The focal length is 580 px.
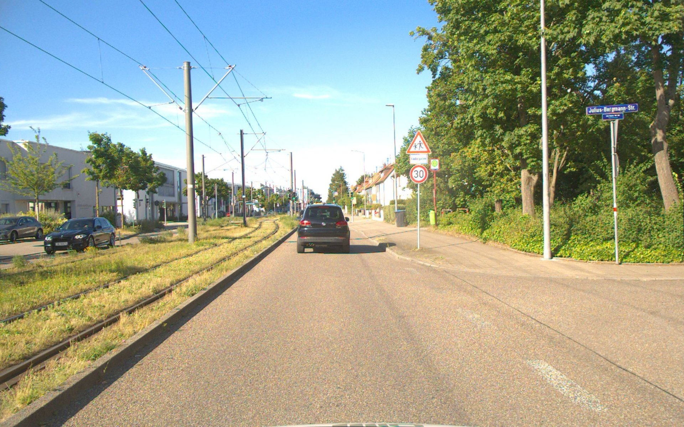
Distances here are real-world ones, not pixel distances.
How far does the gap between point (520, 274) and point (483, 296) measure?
11.4 ft

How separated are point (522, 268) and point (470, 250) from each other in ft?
12.6

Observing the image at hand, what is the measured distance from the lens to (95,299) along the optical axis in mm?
9575

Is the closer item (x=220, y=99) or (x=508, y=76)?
(x=508, y=76)

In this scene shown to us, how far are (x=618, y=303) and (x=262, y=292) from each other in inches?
238

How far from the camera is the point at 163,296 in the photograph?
997 cm

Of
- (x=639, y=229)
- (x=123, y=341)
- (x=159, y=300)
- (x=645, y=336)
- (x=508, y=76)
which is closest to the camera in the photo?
(x=123, y=341)

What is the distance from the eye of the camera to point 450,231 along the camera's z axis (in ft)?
85.6

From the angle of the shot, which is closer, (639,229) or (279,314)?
(279,314)

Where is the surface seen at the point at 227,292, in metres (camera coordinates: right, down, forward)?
(-2.25, 1.47, 10.74)

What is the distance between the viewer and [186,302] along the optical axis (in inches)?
355

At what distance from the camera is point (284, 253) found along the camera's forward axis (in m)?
19.4

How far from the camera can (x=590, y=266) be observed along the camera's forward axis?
13872mm

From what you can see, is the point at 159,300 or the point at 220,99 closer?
the point at 159,300

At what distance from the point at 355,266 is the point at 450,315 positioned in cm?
705

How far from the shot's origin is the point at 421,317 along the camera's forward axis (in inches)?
327

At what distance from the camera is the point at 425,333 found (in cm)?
713

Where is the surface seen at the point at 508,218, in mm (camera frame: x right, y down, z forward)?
(5268, 273, 18851)

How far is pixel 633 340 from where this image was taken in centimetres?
676

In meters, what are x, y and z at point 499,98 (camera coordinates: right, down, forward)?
(4.58, -3.22, 17.39)

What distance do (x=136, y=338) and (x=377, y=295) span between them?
15.9 feet

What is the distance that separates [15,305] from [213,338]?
4168 mm

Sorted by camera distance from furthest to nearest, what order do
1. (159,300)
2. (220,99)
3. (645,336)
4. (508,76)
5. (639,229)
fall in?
(220,99) > (508,76) > (639,229) > (159,300) > (645,336)
